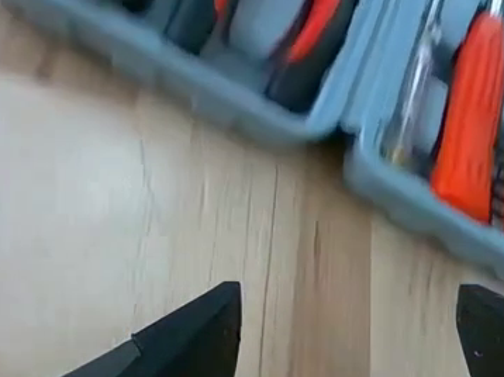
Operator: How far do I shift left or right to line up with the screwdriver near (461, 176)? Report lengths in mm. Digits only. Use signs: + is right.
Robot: +45
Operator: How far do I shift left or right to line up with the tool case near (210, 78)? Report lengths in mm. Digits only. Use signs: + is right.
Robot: -39
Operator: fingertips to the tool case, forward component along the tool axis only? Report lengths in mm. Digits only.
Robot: 46
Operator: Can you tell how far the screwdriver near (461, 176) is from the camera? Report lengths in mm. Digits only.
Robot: 162
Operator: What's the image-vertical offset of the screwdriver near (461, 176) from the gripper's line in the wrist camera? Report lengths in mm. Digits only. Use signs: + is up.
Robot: +16
